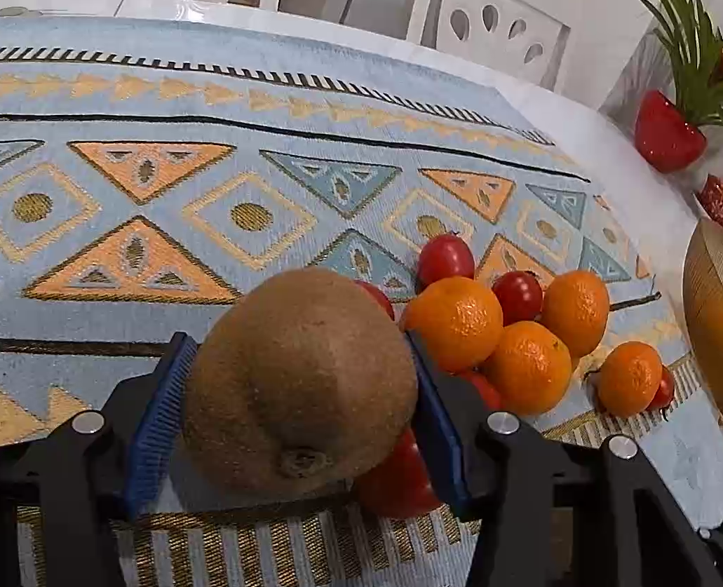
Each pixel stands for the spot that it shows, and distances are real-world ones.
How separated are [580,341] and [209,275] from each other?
0.587 ft

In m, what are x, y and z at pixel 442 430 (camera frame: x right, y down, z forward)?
(0.018, 0.029, 0.088)

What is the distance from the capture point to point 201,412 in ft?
0.301

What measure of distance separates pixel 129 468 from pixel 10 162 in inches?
6.75

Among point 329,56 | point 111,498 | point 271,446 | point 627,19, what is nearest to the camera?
point 111,498

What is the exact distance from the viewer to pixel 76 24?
0.239m

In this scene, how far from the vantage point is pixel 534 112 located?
48.6 cm

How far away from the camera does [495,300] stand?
0.573 ft

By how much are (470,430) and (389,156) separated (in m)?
0.203

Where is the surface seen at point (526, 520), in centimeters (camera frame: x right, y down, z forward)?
(2.8, 3.7, 6.0)

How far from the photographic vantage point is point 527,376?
0.168 metres

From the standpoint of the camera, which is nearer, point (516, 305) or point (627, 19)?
point (516, 305)

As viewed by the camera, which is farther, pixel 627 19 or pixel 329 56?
pixel 627 19

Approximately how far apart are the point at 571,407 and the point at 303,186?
182 millimetres

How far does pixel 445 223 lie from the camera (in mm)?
243

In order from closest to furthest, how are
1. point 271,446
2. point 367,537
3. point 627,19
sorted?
1. point 271,446
2. point 367,537
3. point 627,19

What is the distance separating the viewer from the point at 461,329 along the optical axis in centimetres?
16.2

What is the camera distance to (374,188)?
23.4 cm

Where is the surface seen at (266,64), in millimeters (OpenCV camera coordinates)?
(-68, -172, 287)

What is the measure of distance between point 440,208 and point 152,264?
163 mm

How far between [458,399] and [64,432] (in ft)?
0.274

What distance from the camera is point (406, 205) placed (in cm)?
23.6

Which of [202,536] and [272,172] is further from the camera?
[272,172]
